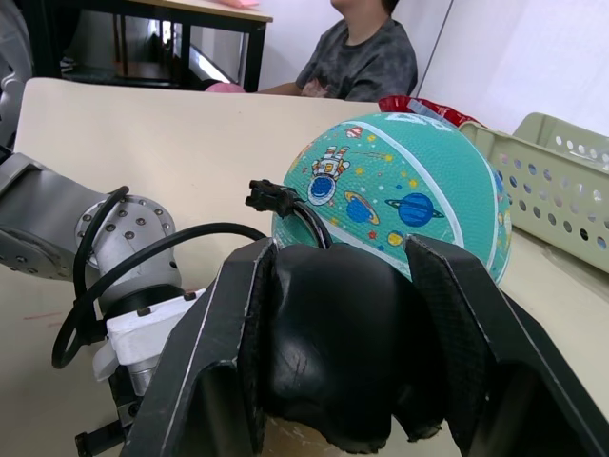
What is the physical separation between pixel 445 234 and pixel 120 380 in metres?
0.18

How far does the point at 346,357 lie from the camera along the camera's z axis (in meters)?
0.07

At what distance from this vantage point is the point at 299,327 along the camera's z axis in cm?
7.0

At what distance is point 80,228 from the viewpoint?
0.714 ft

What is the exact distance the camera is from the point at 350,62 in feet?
3.69

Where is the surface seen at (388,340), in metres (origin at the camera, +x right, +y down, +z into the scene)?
(0.016, 0.022, 0.070)

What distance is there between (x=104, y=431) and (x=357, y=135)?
0.23 meters

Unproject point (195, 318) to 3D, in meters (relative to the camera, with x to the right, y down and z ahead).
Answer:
(-0.019, 0.016, 0.064)

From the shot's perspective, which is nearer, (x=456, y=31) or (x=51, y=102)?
(x=51, y=102)

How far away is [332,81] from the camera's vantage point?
46.74 inches

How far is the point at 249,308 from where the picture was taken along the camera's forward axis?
0.07 meters

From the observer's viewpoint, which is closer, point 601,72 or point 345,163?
point 345,163

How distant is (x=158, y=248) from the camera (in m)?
0.20

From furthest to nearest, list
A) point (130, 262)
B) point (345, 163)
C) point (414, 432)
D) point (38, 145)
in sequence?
point (38, 145), point (345, 163), point (130, 262), point (414, 432)

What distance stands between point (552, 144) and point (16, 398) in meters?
0.75

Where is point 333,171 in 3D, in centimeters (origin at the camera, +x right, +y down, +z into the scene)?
(1.9, -3.4, 23.5)

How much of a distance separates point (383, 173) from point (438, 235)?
0.157ft

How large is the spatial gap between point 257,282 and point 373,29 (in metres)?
1.21

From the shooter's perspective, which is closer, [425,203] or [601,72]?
[425,203]

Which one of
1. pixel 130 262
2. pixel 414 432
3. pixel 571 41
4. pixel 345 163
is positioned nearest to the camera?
pixel 414 432

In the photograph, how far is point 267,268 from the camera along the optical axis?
0.269ft

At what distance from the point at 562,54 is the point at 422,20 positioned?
1.375 ft

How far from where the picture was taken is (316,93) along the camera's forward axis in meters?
1.25
